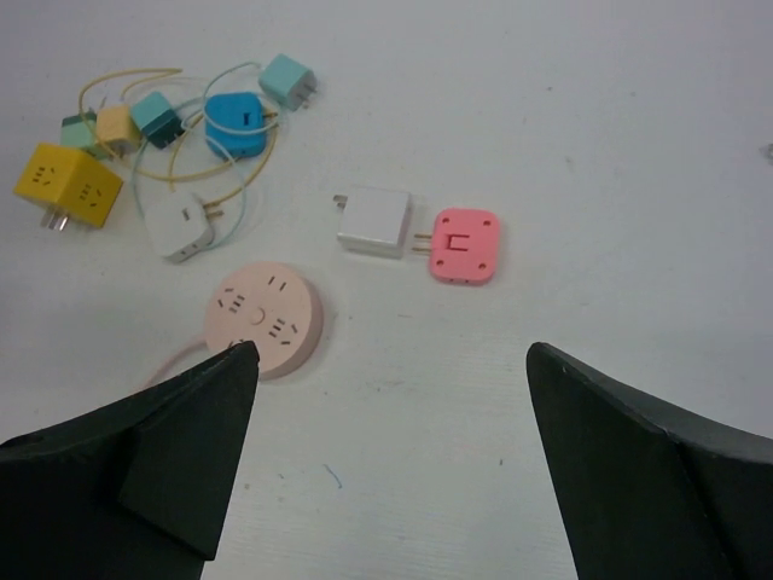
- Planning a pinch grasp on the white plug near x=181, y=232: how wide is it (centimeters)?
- 6.0 cm.
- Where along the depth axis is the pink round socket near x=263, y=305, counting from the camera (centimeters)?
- 40.7 cm.
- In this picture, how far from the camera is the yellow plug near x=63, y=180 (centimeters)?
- 44.8 cm.
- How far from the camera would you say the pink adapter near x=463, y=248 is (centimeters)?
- 40.6 cm.
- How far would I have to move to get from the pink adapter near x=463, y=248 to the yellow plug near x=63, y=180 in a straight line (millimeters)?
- 384 mm.
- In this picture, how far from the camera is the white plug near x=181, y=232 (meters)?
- 0.462 m.
